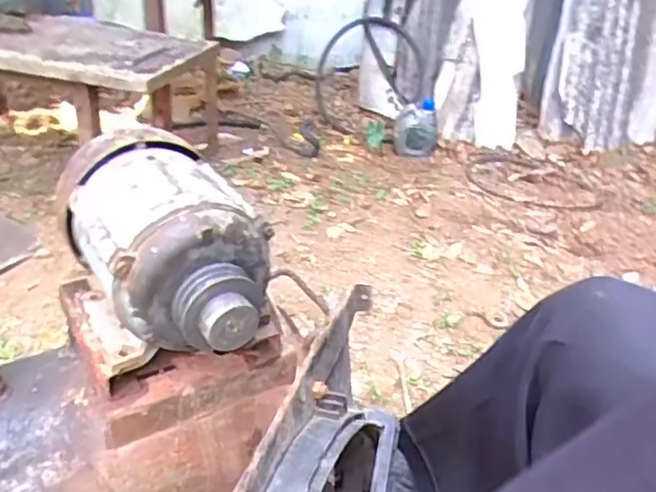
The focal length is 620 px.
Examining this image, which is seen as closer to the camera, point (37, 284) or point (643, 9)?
point (37, 284)

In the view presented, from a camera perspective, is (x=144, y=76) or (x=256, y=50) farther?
(x=256, y=50)

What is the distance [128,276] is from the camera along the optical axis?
51.7 centimetres

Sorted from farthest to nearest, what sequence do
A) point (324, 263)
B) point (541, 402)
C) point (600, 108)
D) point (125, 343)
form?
point (600, 108)
point (324, 263)
point (125, 343)
point (541, 402)

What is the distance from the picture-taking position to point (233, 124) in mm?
1802

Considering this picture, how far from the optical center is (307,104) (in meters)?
2.016

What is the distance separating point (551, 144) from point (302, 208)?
33.95 inches

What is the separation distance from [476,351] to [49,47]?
3.127ft

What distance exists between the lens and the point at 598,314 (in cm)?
44.3

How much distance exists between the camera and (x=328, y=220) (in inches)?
58.61

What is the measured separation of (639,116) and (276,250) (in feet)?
3.632

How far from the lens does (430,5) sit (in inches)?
74.10

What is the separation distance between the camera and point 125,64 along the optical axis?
1.064 meters

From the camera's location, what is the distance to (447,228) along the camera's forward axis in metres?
1.514

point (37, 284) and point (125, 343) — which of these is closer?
point (125, 343)

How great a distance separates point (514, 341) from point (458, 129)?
1.486m

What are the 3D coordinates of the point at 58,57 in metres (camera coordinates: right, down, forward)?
(-0.470, -0.330, 1.076)

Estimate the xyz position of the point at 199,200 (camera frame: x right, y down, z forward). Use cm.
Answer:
(-11.2, -4.0, 53.9)

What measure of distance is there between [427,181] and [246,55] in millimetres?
797

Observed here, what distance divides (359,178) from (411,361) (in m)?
0.692

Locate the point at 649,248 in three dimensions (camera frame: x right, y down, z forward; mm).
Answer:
(757, 7, 1452)

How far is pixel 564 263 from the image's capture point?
1.409m

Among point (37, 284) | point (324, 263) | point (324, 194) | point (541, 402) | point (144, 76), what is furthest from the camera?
point (324, 194)
